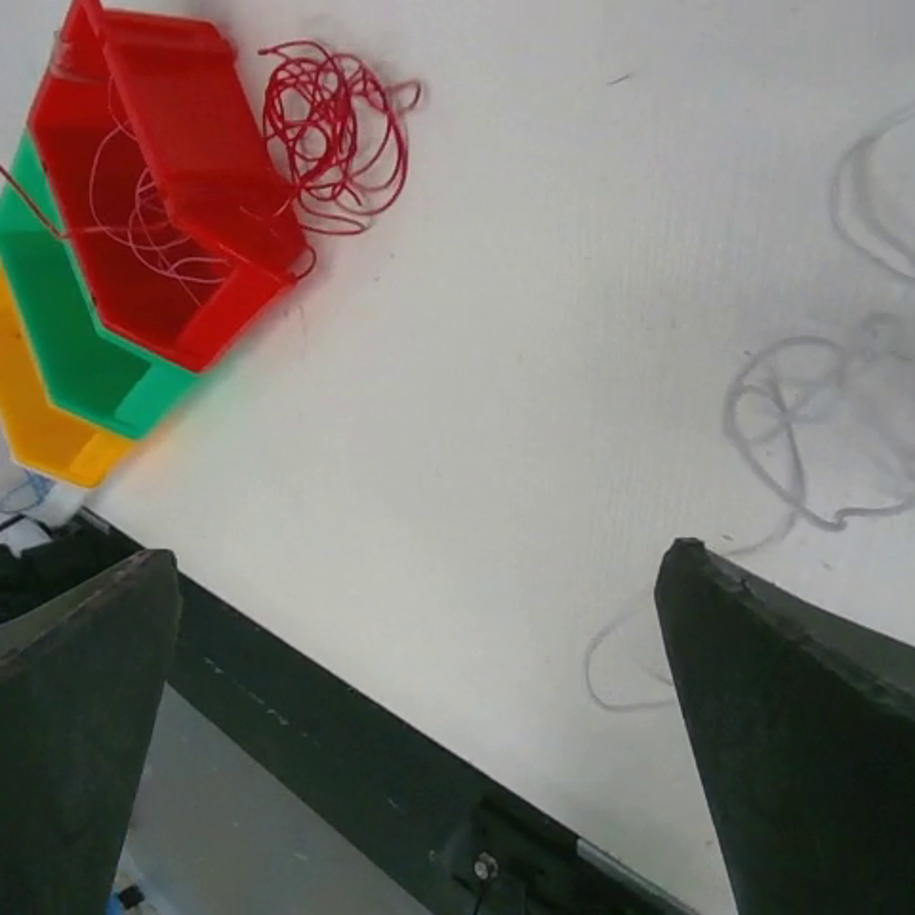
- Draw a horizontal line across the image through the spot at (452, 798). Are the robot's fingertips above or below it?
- above
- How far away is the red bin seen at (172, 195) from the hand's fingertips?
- around 31.5 cm
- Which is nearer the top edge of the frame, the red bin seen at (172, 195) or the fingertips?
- the red bin seen at (172, 195)
